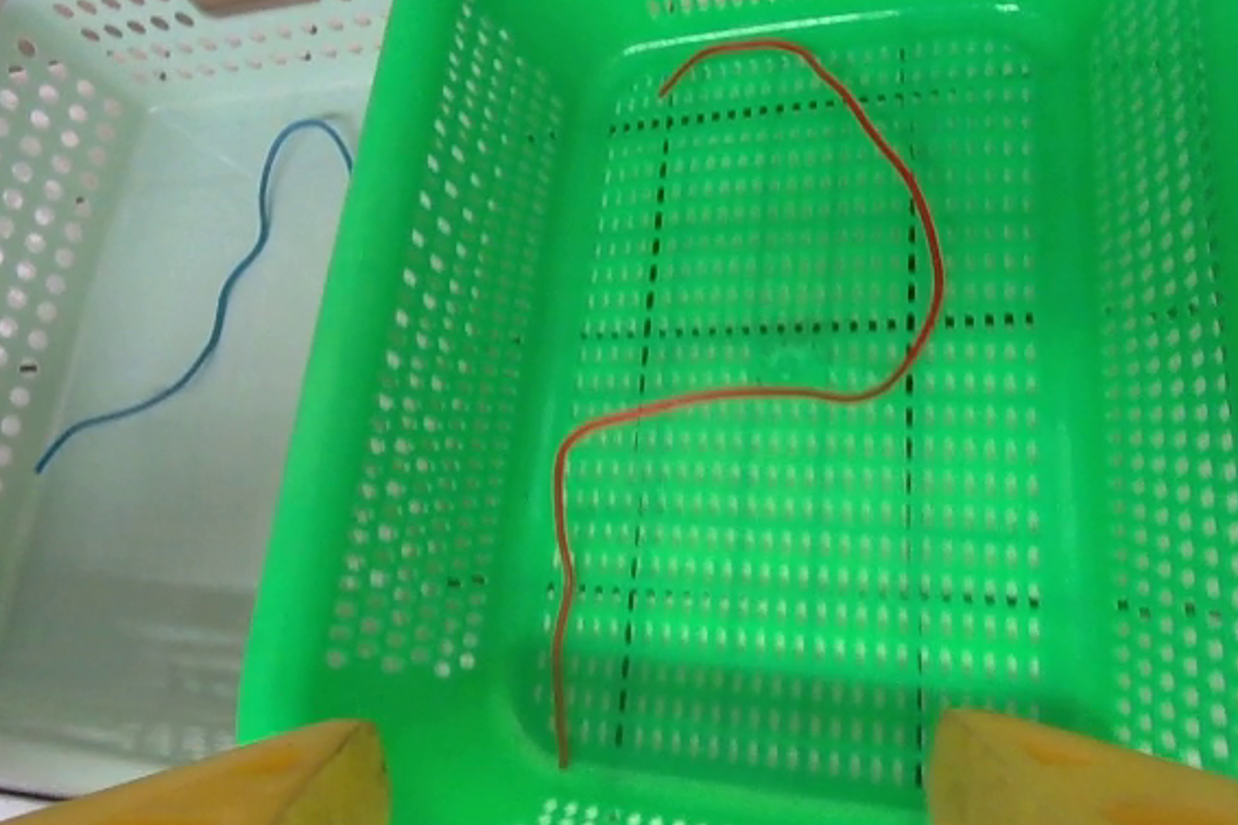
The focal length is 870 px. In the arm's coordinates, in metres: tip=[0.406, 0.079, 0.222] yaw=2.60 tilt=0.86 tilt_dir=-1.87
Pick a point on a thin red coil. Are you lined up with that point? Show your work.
Thin red coil: pixel (872, 391)
Where the gripper would land if it went straight down: (832, 765)
Offset right in the picture ≈ 0.026 m
Offset up in the picture ≈ 0.122 m
Picture right, in the arm's axes = (cos(yaw), sin(yaw)) = (cos(2.60), sin(2.60)) = (-0.857, 0.516)
Picture up, in the arm's axes = (-sin(yaw), cos(yaw)) = (-0.516, -0.857)
Move = offset right × picture right + offset up × picture up = 0.026 × (-0.857, 0.516) + 0.122 × (-0.516, -0.857) = (-0.085, -0.091) m
Goal = tip + move = (0.406, 0.079) + (-0.085, -0.091) = (0.321, -0.012) m
Distance to move = √((-0.085)² + (-0.091)²) = 0.125 m
Lined up (within 0.02 m)? 0.125 ≥ 0.02, so no
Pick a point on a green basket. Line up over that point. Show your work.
Green basket: pixel (1077, 527)
Where the gripper would land if it went straight down: (832, 765)
Offset right in the picture ≈ 0.083 m
Offset up in the picture ≈ 0.068 m
Picture right, in the arm's axes = (cos(yaw), sin(yaw)) = (cos(2.60), sin(2.60)) = (-0.857, 0.516)
Picture up, in the arm's axes = (-sin(yaw), cos(yaw)) = (-0.516, -0.857)
Move = offset right × picture right + offset up × picture up = 0.083 × (-0.857, 0.516) + 0.068 × (-0.516, -0.857) = (-0.106, -0.015) m
Goal = tip + move = (0.406, 0.079) + (-0.106, -0.015) = (0.300, 0.064) m
Distance to move = √((-0.106)² + (-0.015)²) = 0.107 m
Already lined up (within 0.02 m)? 0.107 ≥ 0.02, so no
